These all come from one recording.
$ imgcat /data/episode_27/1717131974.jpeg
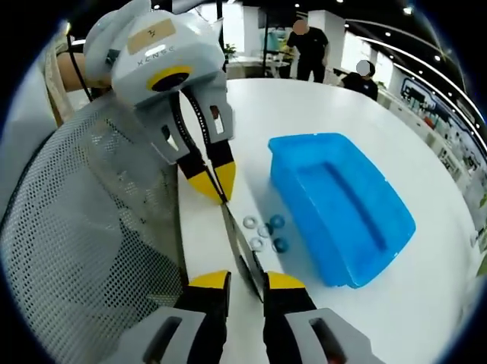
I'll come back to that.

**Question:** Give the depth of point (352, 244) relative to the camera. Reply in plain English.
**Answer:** Its depth is about 14.6 centimetres.

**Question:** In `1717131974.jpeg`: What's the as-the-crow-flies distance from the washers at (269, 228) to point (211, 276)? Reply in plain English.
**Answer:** Looks like 8.8 centimetres.

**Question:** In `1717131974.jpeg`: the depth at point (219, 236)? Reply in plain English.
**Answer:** Roughly 16.1 centimetres from the viewpoint.

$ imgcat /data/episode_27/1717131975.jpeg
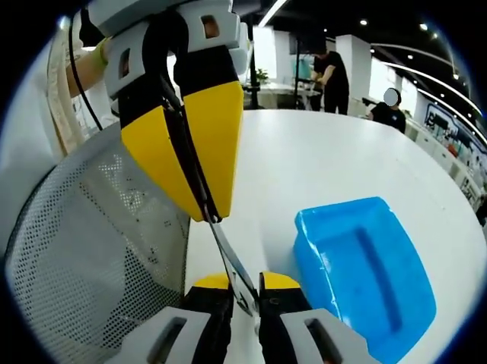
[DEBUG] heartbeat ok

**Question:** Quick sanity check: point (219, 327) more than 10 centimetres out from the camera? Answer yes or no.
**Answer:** no

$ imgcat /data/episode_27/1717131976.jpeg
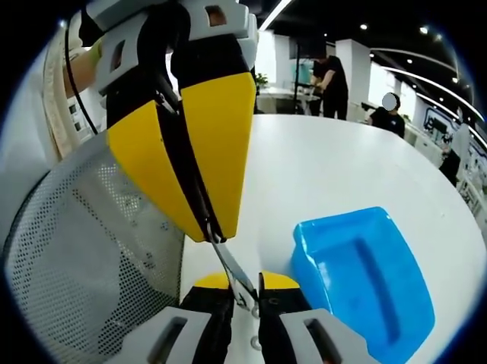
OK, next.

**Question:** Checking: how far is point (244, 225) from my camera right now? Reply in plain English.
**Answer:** Approximately 20.2 centimetres.

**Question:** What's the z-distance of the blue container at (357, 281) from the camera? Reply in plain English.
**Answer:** Somewhere near 12.6 centimetres.

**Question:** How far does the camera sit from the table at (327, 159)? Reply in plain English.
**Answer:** Roughly 33.2 centimetres from the viewpoint.

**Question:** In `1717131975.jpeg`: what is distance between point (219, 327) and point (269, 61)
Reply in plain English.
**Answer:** That's roughly 443.0 centimetres.

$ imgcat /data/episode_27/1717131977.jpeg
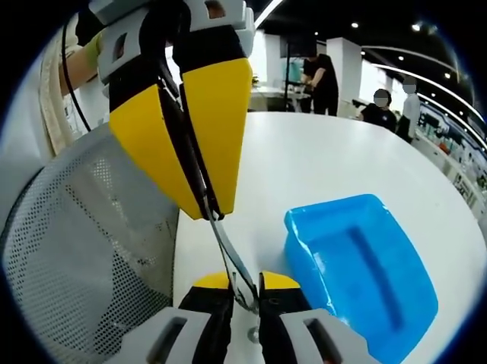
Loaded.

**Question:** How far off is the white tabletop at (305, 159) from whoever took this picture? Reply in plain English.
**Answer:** Somewhere near 31.6 centimetres.

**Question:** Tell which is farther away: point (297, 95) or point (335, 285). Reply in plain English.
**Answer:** Point (297, 95) is more distant.

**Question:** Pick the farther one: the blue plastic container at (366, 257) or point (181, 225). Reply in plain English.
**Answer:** Point (181, 225) lies farther out.

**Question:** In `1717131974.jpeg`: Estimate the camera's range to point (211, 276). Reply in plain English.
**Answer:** About 9.3 centimetres.

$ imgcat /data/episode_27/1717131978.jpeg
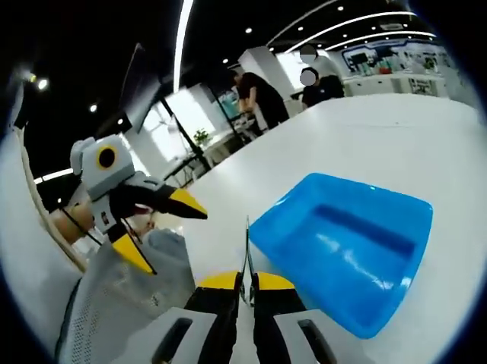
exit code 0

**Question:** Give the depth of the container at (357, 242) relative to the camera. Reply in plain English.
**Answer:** Depth: 14.2 centimetres.

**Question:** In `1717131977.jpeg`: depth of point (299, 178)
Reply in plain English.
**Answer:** Roughly 26.4 centimetres from the viewpoint.

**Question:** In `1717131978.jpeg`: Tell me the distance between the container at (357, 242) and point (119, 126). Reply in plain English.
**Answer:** I'd say 491.7 centimetres.

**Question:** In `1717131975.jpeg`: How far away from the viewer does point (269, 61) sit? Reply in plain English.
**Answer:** Somewhere near 292.3 centimetres.

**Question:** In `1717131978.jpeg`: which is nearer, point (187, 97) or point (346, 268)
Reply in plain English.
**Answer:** Going with point (346, 268).

